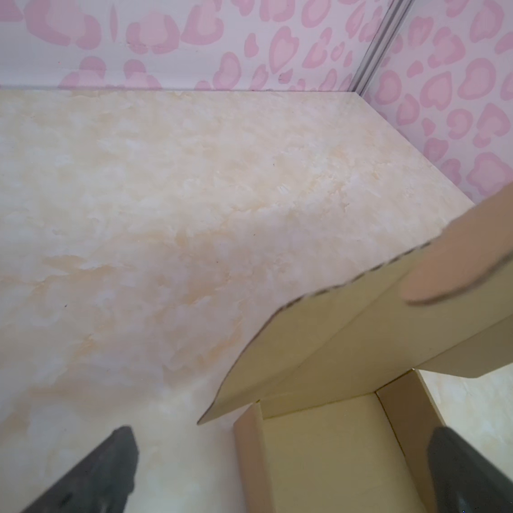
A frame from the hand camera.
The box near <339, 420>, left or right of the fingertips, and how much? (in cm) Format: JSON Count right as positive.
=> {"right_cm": 4.7}
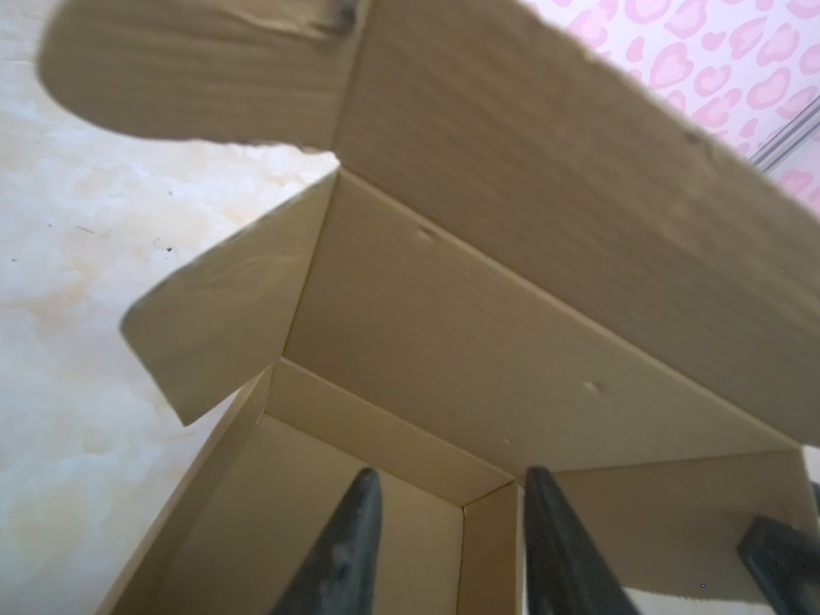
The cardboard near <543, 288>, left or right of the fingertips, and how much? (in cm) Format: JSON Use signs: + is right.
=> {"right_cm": 2.0}
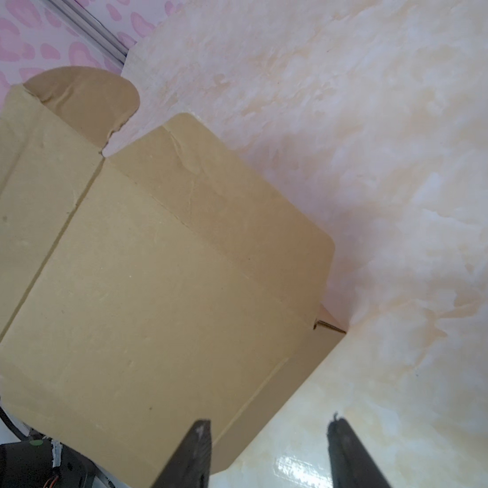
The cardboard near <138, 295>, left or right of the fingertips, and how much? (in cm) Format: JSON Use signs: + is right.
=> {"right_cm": -7.4}
